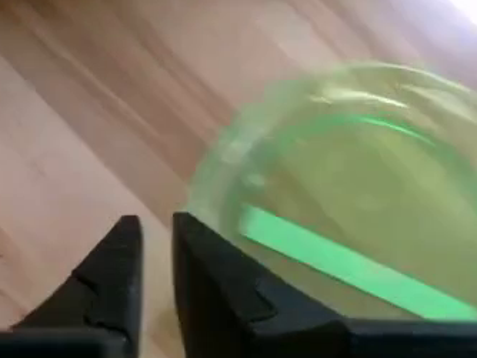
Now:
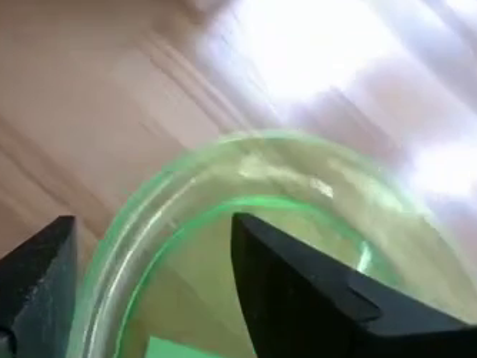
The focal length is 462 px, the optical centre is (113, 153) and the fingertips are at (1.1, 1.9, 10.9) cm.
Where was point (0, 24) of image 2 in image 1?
out of view
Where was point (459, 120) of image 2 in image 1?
out of view
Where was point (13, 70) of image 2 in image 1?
[184, 19]
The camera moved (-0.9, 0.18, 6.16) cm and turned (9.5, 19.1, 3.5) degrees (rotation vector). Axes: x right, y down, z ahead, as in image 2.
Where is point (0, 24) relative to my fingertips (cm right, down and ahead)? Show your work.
In image 1: out of view, so can't triangulate
Estimated depth ≈ 14.6 cm
Right of the camera = (x − centre x) × depth ÷ focal length = (0 − 113) × 14.6 ÷ 462 = -3.6 cm
Down from the camera = (y − centre y) × depth ÷ focal length = (24 − 153) × 14.6 ÷ 462 = -4.1 cm
Offset = (right, down, depth) − fingertips = (-3.6, -4.1, 14.6) − (1.1, 1.9, 10.9) = (-4.7, -6.0, 3.7) cm
Between the fingers? no
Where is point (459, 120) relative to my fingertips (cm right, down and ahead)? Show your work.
In image 1: out of view, so can't triangulate
Estimated depth ≈ 22.7 cm
Right of the camera ≈ 17.2 cm
Down from the camera ≈ -1.7 cm
Offset = (right, down, depth) − fingertips = (17.2, -1.7, 22.7) − (1.1, 1.9, 10.9) = (16.1, -3.6, 11.8) cm
Between the fingers? no
